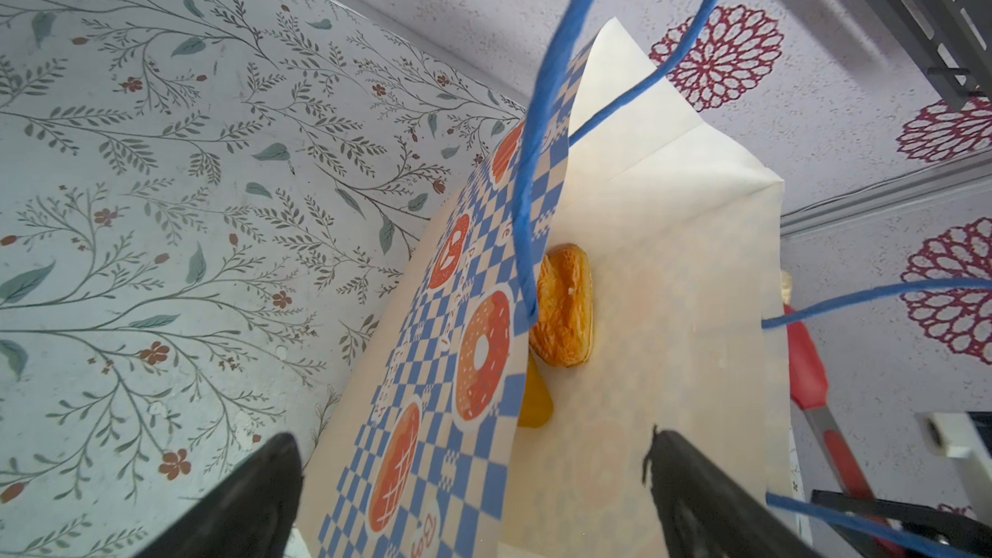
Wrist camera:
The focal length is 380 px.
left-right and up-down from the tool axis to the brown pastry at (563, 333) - Right 7 cm / down 13 cm.
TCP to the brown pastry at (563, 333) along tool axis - 19 cm.
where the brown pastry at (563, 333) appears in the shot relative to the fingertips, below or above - Above.
